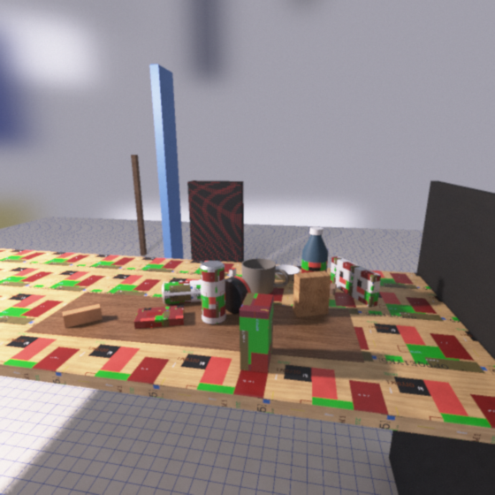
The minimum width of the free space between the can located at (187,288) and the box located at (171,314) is 32 mm.
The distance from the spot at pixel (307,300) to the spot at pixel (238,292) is 158 mm.
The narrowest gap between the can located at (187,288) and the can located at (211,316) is 55 mm.
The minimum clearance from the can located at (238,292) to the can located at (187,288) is 22 mm.
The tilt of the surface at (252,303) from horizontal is 0 deg.
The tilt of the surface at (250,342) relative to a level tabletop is 90 deg.
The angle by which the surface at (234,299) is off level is 90 deg.
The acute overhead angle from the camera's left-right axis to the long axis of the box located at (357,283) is 68 deg.
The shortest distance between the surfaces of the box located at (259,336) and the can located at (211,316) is 106 mm.
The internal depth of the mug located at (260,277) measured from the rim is 72 mm.
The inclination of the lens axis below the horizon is 16 deg.
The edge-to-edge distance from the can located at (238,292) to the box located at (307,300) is 98 mm.
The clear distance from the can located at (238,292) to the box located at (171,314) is 84 mm.
